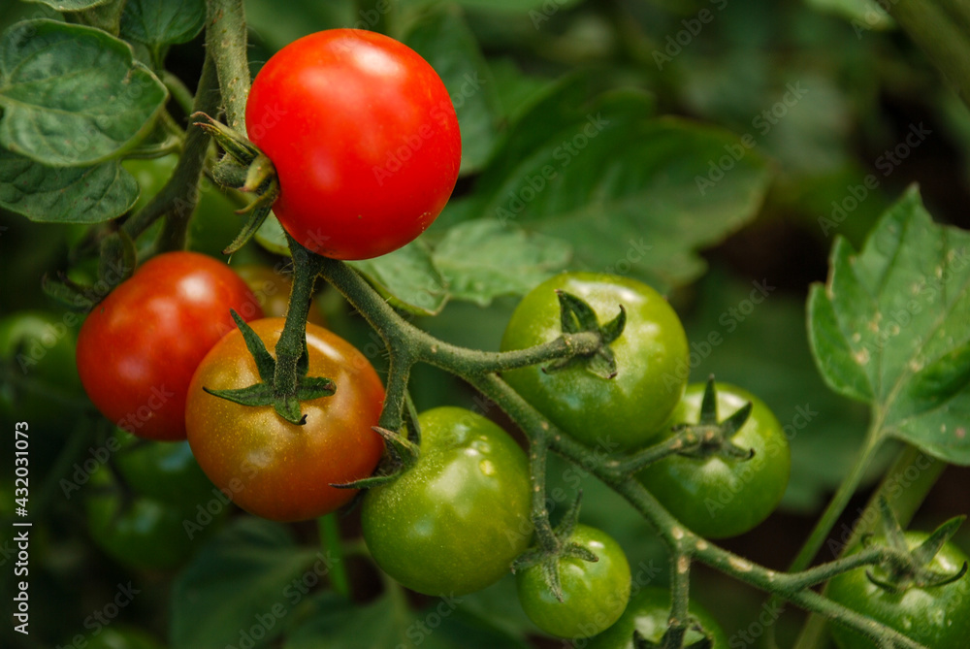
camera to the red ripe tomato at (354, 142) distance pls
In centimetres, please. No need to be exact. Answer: 16 centimeters
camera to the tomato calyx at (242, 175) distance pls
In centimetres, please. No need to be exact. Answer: 16 centimeters
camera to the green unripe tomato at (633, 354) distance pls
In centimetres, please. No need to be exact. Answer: 19 centimeters
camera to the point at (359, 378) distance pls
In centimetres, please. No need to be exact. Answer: 18 centimeters
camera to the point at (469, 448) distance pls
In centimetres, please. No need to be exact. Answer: 18 centimeters
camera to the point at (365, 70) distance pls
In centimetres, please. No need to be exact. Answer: 16 centimeters
